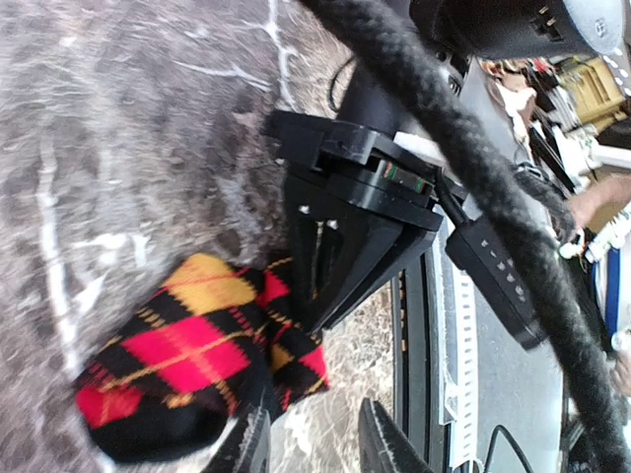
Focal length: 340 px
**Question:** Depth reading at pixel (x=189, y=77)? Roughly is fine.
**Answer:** The depth is 8in.

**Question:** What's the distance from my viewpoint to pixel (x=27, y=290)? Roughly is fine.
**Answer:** About 5in.

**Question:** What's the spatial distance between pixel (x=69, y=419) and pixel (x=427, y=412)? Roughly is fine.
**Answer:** The distance is about 10in.

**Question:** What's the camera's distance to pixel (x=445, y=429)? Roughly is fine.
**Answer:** It's about 10in away.

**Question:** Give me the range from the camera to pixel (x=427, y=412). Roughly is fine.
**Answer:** 10in, roughly.

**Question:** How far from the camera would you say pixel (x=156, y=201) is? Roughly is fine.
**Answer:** Roughly 7in from the viewpoint.

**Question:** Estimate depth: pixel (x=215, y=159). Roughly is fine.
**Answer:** Its depth is about 8in.

